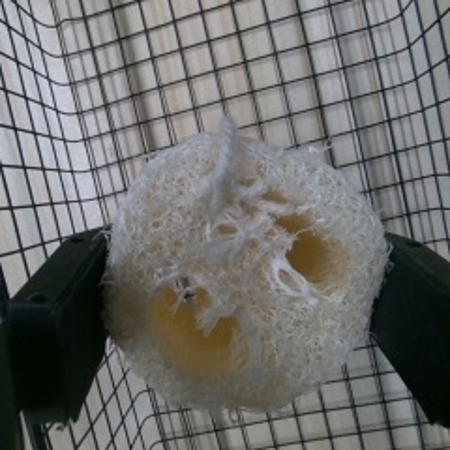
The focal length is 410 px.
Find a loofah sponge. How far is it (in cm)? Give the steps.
Location: (246, 257)
Endpoints: (187, 404), (292, 152)
Apparent size = sqrt((292 - 187)^2 + (404 - 152)^2) = 273 px
True size ≈ 5.0 cm
Depth = focal length * true size / apparent size = 410 * 5.0 / 273 = 7.5 cm
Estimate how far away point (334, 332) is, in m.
0.073
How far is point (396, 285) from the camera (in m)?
0.079
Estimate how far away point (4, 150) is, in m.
0.190
